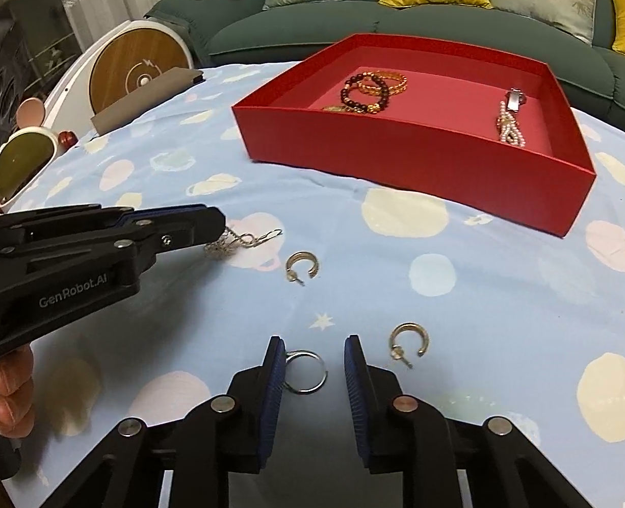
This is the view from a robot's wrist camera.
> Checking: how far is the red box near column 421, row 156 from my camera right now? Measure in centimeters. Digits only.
16.5
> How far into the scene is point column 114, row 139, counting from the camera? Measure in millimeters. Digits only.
367
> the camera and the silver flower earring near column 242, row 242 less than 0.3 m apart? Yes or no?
yes
